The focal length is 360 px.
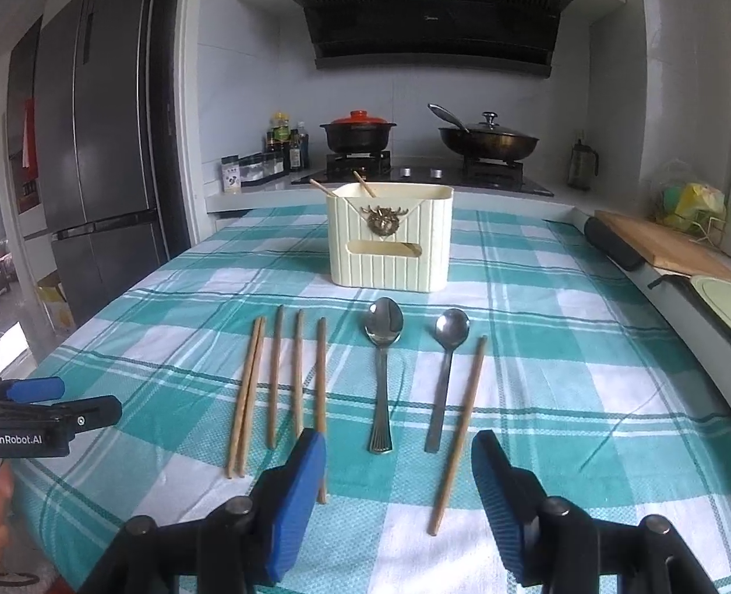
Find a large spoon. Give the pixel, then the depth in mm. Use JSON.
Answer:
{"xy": [383, 356], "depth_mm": 341}

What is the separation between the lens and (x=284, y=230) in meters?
0.774

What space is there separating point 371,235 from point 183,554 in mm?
422

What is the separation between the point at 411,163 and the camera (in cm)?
136.6

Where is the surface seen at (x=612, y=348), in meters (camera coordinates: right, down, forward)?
(0.281, 0.052, 0.336)

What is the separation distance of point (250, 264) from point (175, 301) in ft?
0.490

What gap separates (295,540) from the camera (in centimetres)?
7.5

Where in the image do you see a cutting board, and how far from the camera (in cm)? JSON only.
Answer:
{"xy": [664, 240], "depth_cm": 49.5}

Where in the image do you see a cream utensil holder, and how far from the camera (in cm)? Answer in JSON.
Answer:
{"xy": [389, 236], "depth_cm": 45.0}

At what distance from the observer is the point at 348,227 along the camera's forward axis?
45.8cm

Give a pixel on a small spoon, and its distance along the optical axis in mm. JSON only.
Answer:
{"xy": [447, 363], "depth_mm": 334}

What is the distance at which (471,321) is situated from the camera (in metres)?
0.403

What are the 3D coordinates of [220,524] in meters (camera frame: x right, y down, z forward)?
(-0.035, 0.050, 0.065)

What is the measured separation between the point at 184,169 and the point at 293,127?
632mm

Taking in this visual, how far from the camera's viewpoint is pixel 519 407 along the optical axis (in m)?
0.271

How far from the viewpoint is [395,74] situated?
4.049 ft

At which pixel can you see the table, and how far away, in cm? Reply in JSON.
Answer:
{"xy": [606, 346], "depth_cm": 33.9}

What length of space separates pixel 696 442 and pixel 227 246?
2.667ft

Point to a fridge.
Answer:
(94, 172)

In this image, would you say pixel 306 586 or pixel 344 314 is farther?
pixel 344 314

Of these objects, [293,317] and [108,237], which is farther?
[108,237]

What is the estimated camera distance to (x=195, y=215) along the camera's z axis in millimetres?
967

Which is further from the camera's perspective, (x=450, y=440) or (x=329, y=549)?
(x=450, y=440)
